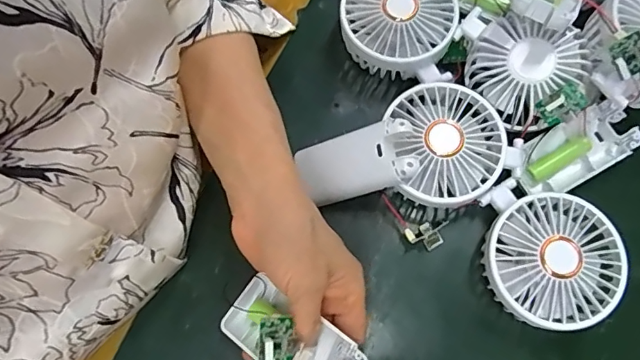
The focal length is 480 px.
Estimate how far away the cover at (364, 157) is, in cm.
33.1
